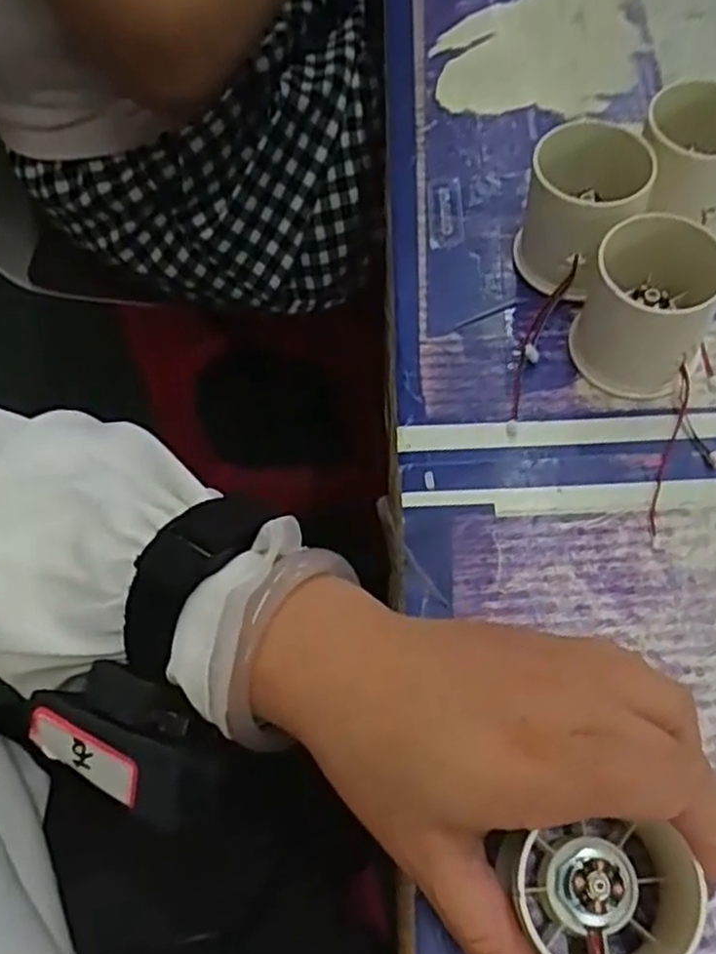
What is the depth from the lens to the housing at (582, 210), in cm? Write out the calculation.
Opposite edges: (612, 122), (568, 300)
Physical size parallel to the image plane ≈ 8.0 cm
Size in pixels = sqrt((612 - 568)^2 + (300 - 122)^2) = 183 px
Focal length ≈ 740 px
Distance = focal length * physical size / size in pixels = 740 * 8.0 / 183 = 32.3 cm
